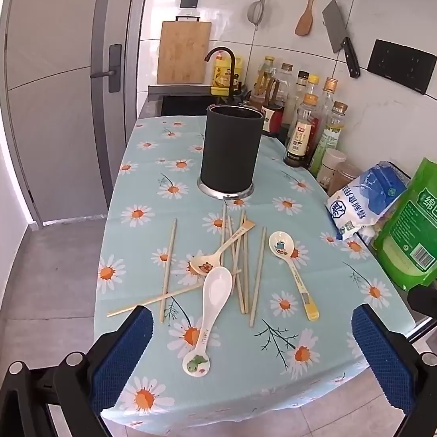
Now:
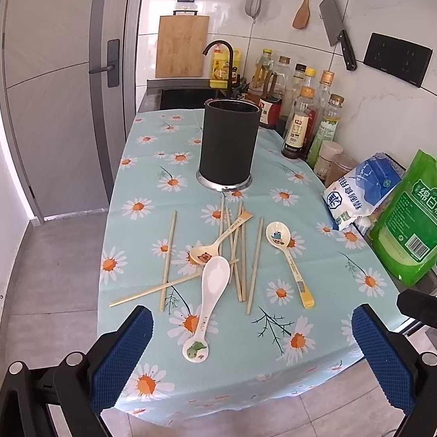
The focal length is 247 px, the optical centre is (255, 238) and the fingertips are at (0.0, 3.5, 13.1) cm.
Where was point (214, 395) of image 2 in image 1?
[215, 409]
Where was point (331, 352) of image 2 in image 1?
[336, 365]
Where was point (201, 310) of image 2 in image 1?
[202, 322]
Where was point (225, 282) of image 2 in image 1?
[227, 293]
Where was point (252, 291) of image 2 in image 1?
[255, 303]
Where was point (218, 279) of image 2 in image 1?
[220, 291]
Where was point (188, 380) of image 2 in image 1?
[188, 394]
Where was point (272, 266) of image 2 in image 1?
[275, 277]
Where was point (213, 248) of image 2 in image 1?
[214, 258]
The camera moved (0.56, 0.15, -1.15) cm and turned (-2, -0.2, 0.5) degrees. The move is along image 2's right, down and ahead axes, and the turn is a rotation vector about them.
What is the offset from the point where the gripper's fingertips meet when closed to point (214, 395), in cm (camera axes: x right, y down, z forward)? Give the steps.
Match in image 1: (215, 409)
Lens distortion: too large to triangulate
Estimated depth ~ 25.7 cm
Right of the camera ~ -5.1 cm
Down from the camera ~ 19.3 cm
Offset = (right, down, depth) - fingertips = (-5.1, 19.3, 25.7) - (0.0, 3.5, 13.1) = (-5.1, 15.8, 12.6) cm
Between the fingers? no
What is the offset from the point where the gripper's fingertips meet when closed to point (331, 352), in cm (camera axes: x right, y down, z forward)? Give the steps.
Match in image 1: (336, 365)
Lens distortion: too large to triangulate
Estimated depth ~ 29.2 cm
Right of the camera ~ 10.2 cm
Down from the camera ~ 15.1 cm
Offset = (right, down, depth) - fingertips = (10.2, 15.1, 29.2) - (0.0, 3.5, 13.1) = (10.2, 11.6, 16.1) cm
Between the fingers? no
